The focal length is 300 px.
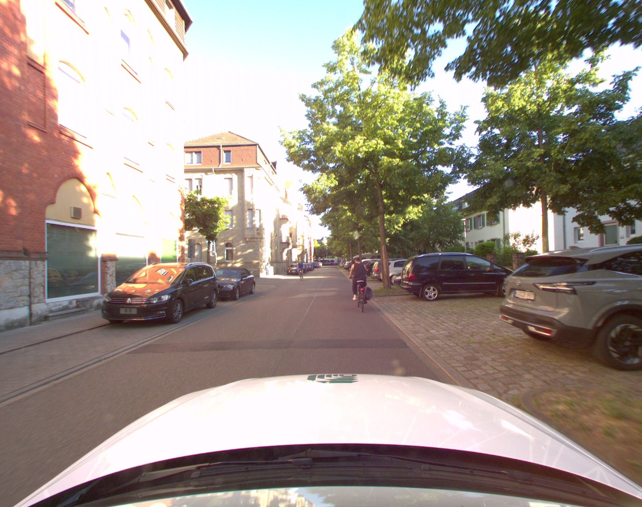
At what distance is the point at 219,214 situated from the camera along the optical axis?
22.3 meters

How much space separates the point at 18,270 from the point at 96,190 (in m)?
3.92

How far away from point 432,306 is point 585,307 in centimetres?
600

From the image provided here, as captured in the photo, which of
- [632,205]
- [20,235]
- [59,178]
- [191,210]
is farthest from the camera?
[191,210]

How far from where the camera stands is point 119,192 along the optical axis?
11714 mm

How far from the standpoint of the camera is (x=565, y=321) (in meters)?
4.00

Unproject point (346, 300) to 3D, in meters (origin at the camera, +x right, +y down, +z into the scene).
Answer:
(1.05, 1.89, 12.34)

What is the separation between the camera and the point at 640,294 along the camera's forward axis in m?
3.81

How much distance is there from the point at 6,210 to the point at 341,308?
29.4ft

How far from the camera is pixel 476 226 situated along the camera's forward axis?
109ft

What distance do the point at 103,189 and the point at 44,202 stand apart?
2496 mm

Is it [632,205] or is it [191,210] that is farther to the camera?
[191,210]

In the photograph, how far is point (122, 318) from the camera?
777 cm

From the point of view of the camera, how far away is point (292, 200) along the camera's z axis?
5522cm

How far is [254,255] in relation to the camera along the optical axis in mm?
33349

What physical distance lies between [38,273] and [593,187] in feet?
59.6

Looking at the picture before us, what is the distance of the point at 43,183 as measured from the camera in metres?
8.62

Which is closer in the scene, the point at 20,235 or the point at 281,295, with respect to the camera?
the point at 20,235

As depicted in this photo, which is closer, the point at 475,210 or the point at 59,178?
the point at 59,178

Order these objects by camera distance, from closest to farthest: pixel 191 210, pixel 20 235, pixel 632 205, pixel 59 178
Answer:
pixel 20 235 < pixel 59 178 < pixel 632 205 < pixel 191 210

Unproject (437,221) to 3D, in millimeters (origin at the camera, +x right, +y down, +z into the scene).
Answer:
(8960, -2398, 23095)

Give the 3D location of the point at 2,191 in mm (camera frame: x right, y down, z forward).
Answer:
(-7458, -1438, 7325)

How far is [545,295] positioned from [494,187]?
9687mm
